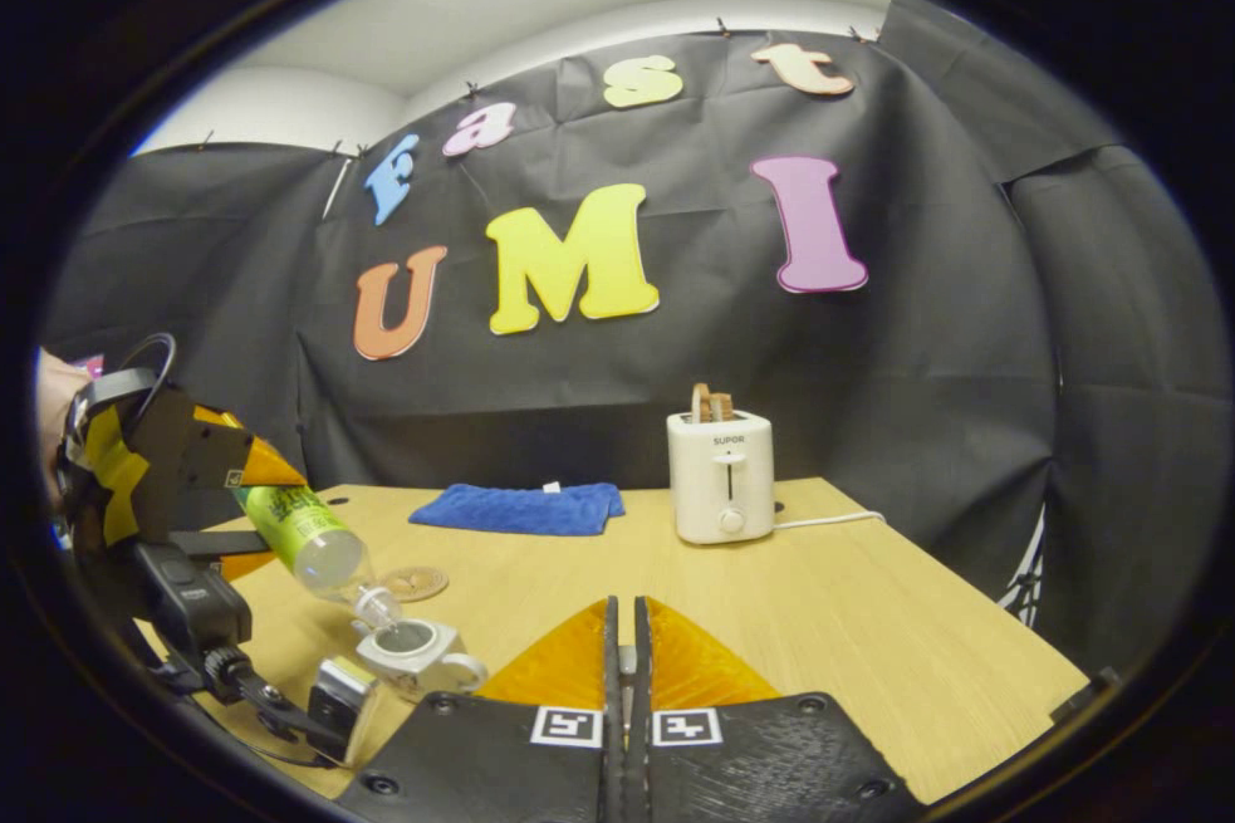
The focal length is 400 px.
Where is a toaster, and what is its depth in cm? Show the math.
Position in the image: (721, 450)
Edge pixels: (669, 479), (773, 474)
Apparent size = sqrt((773 - 669)**2 + (479 - 474)**2) = 104 px
Real size ~ 12.5 cm
Distance = focal length * real size / apparent size = 400 * 12.5 / 104 = 48.1 cm
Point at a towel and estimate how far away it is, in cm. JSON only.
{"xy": [571, 513], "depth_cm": 60.2}
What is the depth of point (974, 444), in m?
0.496
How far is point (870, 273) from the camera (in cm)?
53.0
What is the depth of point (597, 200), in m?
0.683
